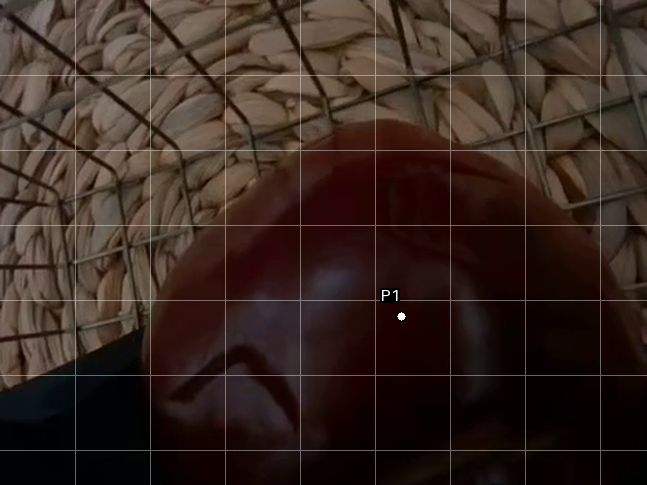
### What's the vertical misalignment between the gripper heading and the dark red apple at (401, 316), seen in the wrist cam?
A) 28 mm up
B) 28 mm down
A

